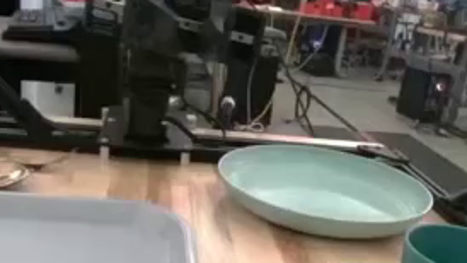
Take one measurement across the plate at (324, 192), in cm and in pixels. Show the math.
Real size ≈ 23.9 cm
Edges: (220, 173), (427, 211)
Apparent size = sqrt((427 - 220)^2 + (211 - 173)^2) = 210 px
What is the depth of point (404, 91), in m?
5.20
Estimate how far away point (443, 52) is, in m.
4.99
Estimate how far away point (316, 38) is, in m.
5.08
